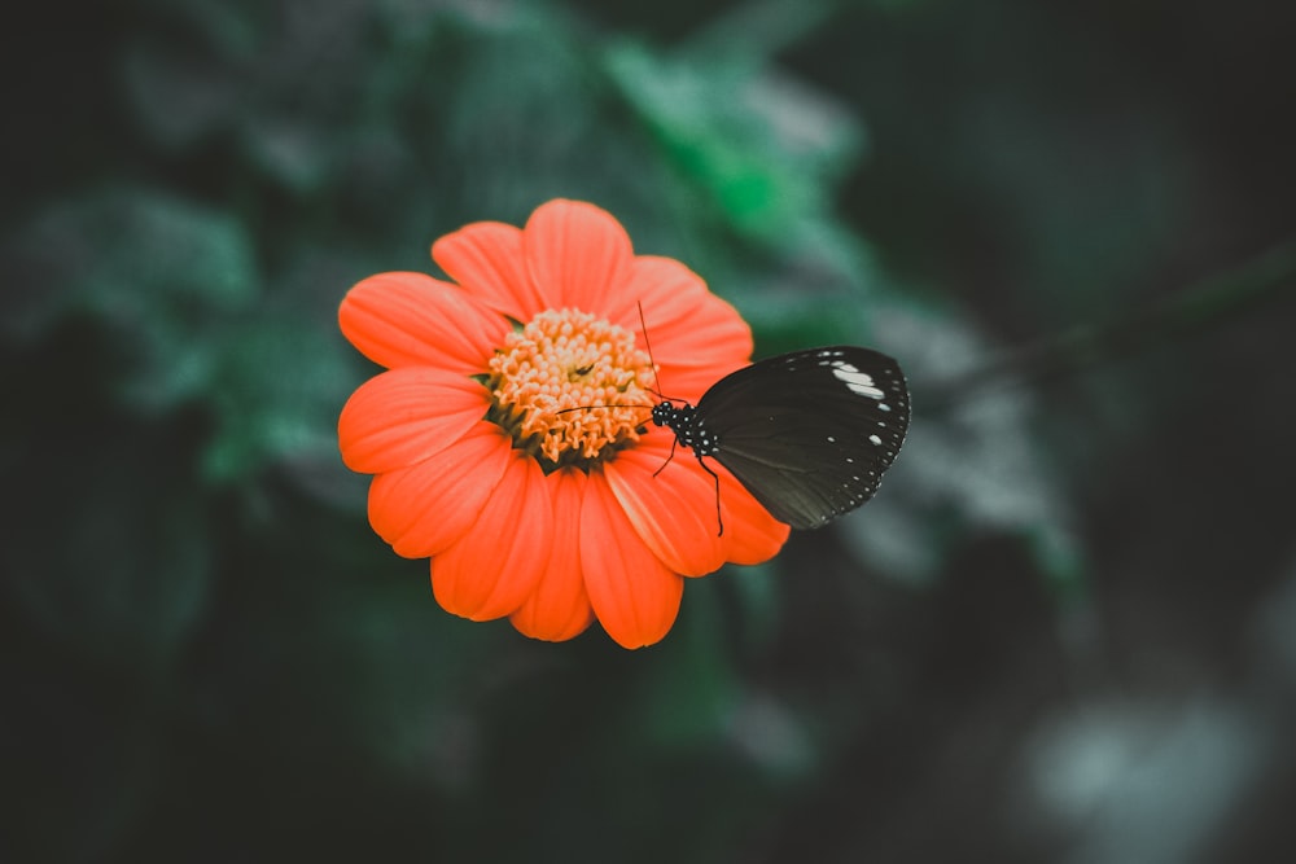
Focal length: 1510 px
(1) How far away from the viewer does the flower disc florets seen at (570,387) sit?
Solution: 22.4 cm
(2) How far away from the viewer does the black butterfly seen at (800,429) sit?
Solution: 22.7 cm
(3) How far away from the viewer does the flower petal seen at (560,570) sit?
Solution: 21.0 cm
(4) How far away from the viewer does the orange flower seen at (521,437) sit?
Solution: 22.3 cm
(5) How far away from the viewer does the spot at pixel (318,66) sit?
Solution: 29.0 cm
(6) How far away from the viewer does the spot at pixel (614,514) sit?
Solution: 21.7 cm
